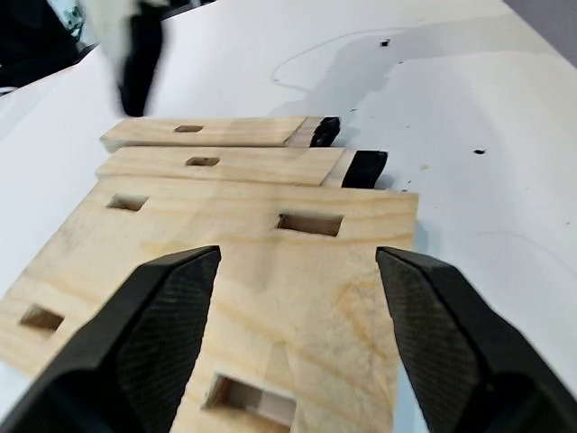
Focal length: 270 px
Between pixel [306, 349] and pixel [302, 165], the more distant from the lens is pixel [302, 165].
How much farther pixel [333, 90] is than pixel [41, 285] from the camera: 9 cm.
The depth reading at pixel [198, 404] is 11 cm.
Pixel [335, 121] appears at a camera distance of 20 cm.
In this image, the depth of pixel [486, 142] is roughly 18 cm.
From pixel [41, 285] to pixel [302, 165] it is 18 cm.
